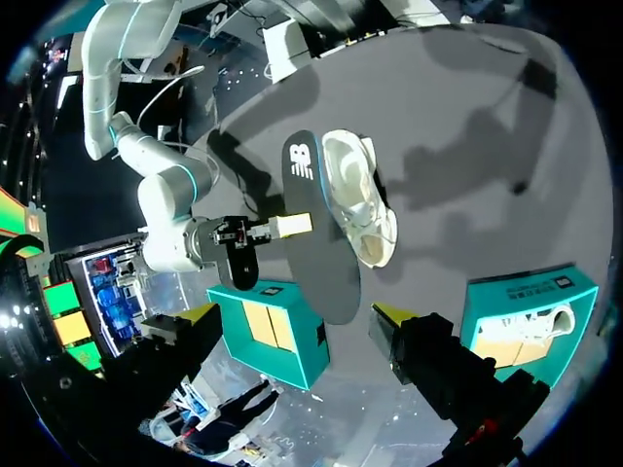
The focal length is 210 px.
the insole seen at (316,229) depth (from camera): 250 mm
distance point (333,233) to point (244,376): 3387 mm
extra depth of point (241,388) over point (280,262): 2183 mm
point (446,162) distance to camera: 327 mm
